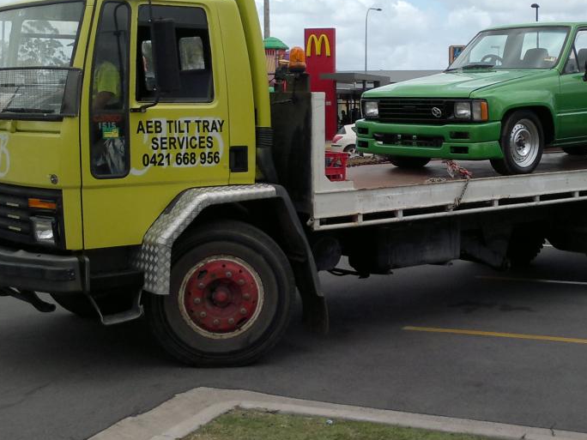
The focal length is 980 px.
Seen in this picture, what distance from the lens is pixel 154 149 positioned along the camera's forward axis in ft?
22.2

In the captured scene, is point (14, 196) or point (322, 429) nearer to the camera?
point (322, 429)

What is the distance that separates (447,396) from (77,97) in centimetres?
311

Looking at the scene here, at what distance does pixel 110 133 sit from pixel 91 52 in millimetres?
542

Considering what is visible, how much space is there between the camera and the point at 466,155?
8.89 metres

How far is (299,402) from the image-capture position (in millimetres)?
6201

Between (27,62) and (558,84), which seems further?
(558,84)

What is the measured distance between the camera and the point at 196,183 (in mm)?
6978

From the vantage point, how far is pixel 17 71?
6.88m

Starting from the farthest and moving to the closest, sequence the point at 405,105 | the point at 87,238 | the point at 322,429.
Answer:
1. the point at 405,105
2. the point at 87,238
3. the point at 322,429

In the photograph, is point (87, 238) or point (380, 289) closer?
point (87, 238)

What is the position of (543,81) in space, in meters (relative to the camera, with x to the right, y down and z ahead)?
(2.48, -1.38, 9.54)

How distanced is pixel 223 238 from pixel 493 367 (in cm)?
218

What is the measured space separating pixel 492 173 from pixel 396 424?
14.0 feet

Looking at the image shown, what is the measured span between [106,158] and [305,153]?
1.50 meters

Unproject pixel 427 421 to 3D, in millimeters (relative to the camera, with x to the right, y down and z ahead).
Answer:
(795, 1192, 5777)

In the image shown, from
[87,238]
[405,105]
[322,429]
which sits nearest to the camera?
[322,429]

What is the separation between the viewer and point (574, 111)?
32.2ft

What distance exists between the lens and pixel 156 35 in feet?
21.7

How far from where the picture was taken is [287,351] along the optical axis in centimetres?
775

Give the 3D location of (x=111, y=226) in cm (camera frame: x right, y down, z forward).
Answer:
(-122, 4, 669)

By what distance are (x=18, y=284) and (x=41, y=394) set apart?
74 cm

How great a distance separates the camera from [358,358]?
7491 millimetres
